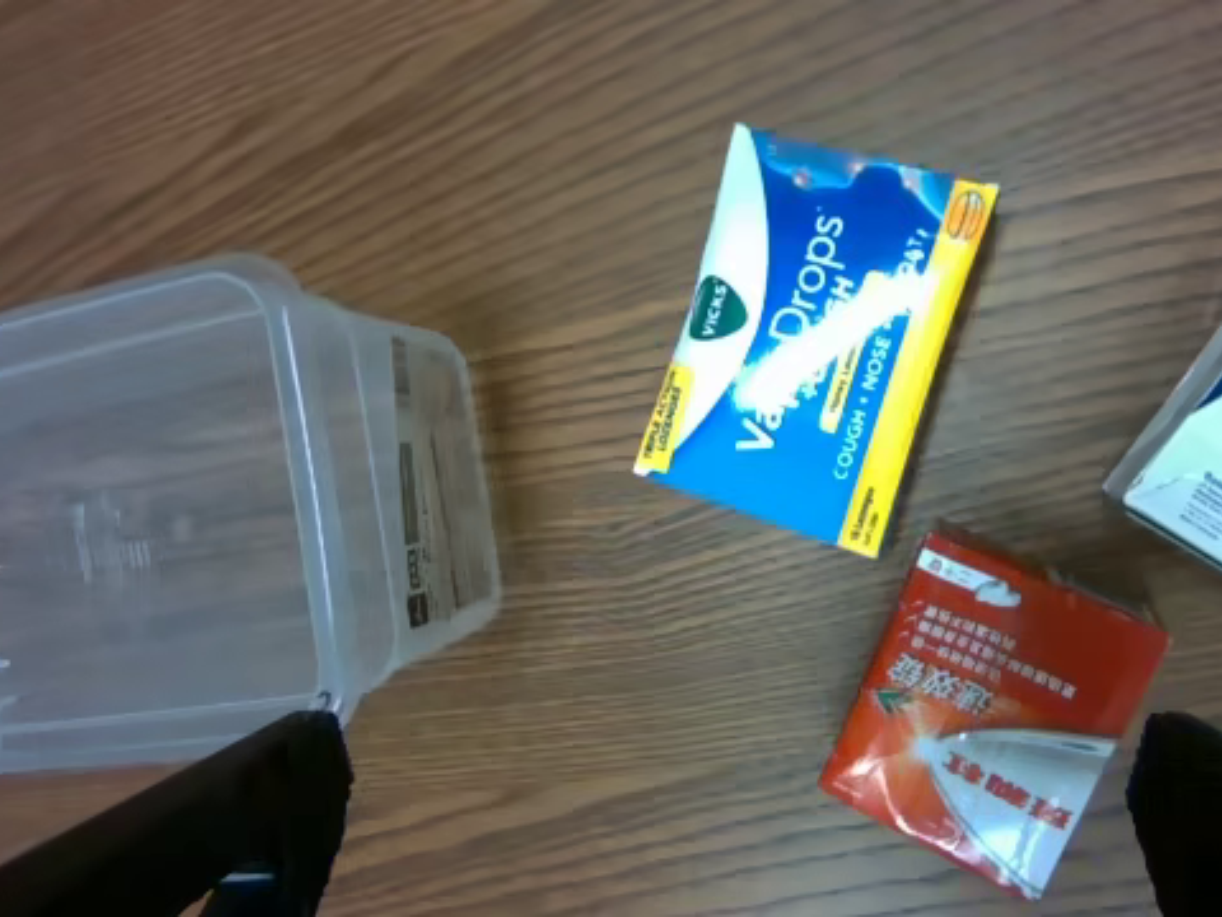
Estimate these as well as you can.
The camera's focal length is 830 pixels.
Which side is the packet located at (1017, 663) on compared to the container located at (212, 551) in the image, right or left?
right
To be at the container located at (212, 551), must the packet go farther from the camera or closer to it?
farther
Do you think the packet is narrow enough for the gripper fingers if they open to 3.9 centimetres?
no
